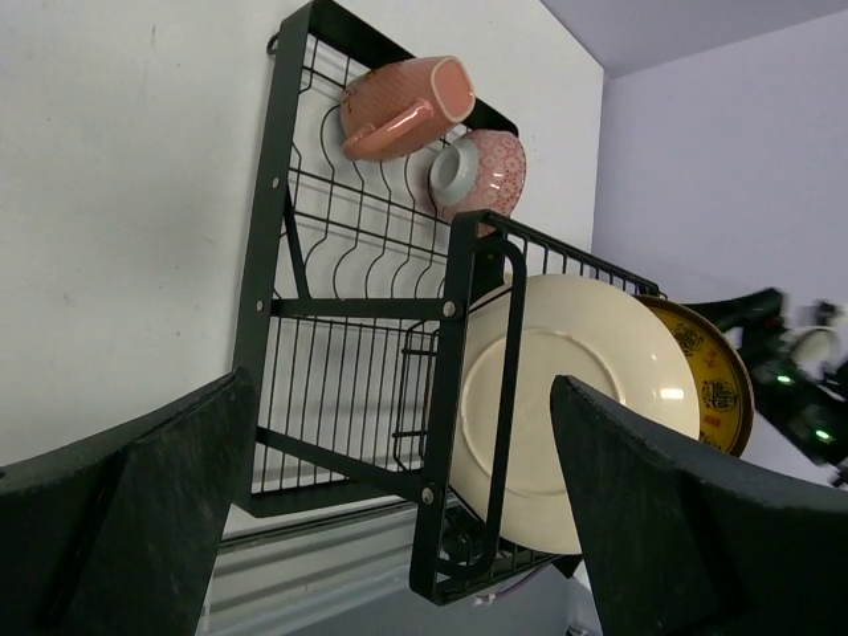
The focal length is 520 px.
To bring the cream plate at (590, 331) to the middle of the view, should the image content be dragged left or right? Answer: Left
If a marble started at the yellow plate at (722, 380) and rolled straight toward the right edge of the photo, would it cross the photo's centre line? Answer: No
